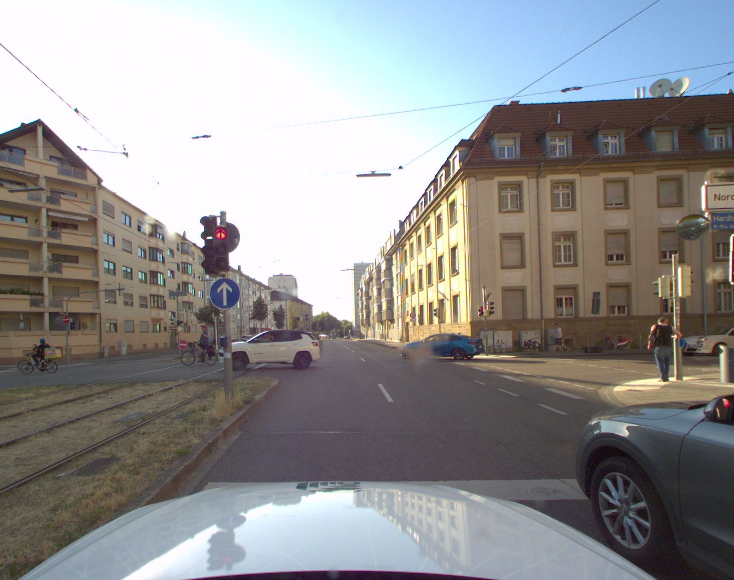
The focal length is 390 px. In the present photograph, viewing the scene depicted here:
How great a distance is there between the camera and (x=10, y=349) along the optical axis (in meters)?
26.4

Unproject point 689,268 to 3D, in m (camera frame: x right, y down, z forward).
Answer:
(8.77, -0.48, 12.03)

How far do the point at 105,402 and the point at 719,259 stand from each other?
112ft

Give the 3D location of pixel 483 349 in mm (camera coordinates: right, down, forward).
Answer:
(5795, 3055, 20501)

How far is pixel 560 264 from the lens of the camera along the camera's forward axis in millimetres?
26664

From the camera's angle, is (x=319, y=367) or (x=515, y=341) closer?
(x=319, y=367)

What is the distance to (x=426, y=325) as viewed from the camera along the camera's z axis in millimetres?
35971

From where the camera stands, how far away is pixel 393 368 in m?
15.9

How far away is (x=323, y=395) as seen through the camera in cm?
930

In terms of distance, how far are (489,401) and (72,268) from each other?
114 feet

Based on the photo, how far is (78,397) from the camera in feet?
29.2

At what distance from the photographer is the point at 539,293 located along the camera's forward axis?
26.3m

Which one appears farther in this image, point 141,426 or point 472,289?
point 472,289

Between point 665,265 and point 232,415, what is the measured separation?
29.7 metres

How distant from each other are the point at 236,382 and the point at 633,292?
2601 centimetres

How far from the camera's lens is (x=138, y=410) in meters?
7.39

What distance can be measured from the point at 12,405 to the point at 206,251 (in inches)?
242

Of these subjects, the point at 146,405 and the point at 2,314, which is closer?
the point at 146,405

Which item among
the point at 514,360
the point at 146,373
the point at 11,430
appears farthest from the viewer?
the point at 514,360

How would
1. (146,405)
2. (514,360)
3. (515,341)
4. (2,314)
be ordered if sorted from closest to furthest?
(146,405) < (514,360) < (515,341) < (2,314)

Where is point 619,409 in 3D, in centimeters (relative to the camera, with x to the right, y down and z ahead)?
(178, 86, 294)

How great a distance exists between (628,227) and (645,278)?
11.1ft

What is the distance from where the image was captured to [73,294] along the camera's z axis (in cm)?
3185
